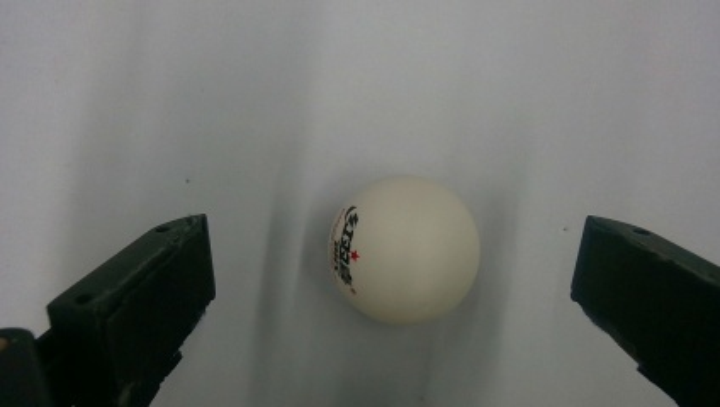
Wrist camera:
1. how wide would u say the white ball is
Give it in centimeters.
3.8
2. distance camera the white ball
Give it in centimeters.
8.5
